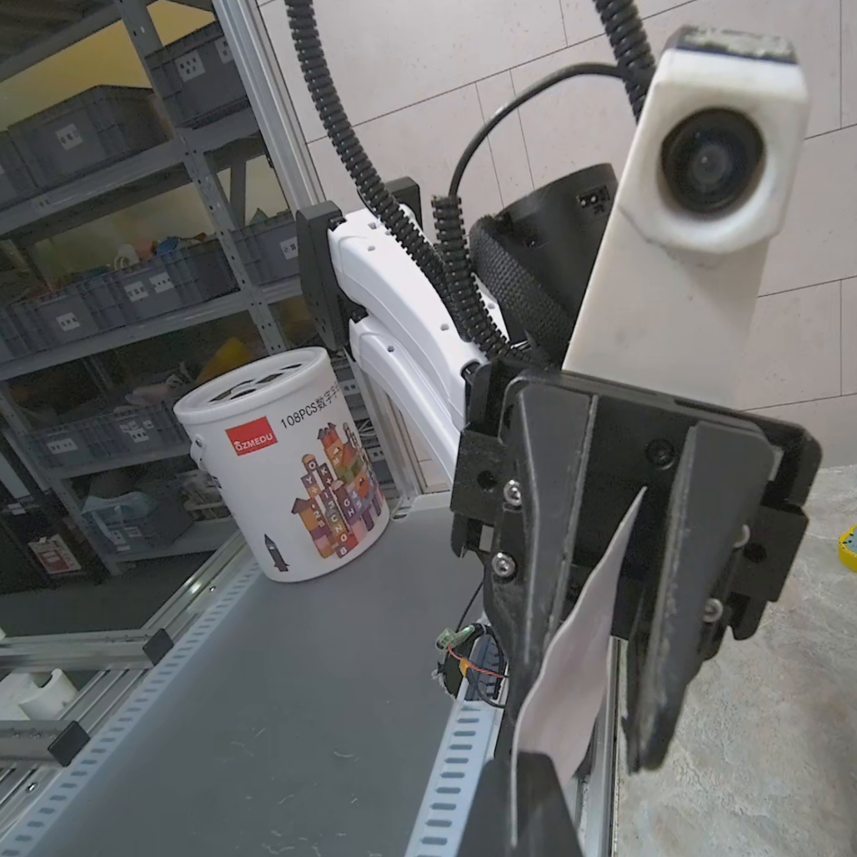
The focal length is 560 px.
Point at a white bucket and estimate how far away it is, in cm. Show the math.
Position in the image: (270, 425)
Endpoints: (243, 366), (327, 572)
Apparent size = √((327 - 243)² + (572 - 366)²) = 222 px
Actual size ≈ 26.6 cm
Distance from the camera = focal length · actual size / apparent size = 560 · 26.6 / 222 = 67.1 cm
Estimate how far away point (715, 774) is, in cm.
36.5
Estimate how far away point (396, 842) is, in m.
0.38
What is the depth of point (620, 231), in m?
0.14
